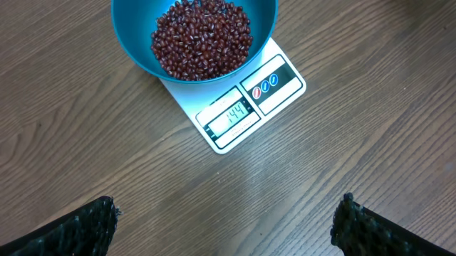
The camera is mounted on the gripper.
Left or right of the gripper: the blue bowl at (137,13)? left
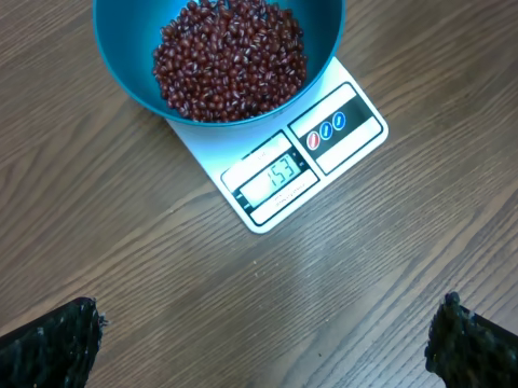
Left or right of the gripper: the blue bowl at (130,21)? left
